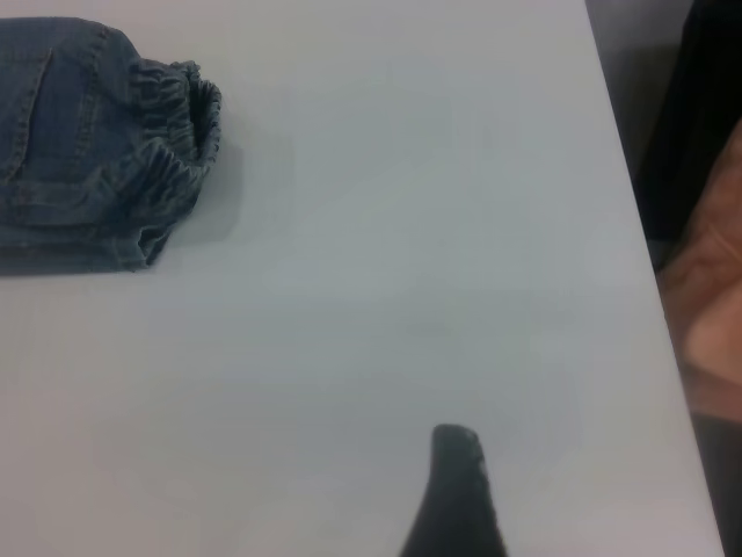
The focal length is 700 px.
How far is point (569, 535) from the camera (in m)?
0.40
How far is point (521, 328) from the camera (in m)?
0.47
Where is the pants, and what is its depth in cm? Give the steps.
Position in the image: (82, 151)
Edges: (110, 28), (110, 270)
Size in pixels = 270 - 28 = 242 px
Physical size ≈ 18.1 cm
Distance = focal length · physical size / size in pixels = 700 · 18.1 / 242 = 52.4 cm
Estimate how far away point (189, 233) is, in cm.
51.5
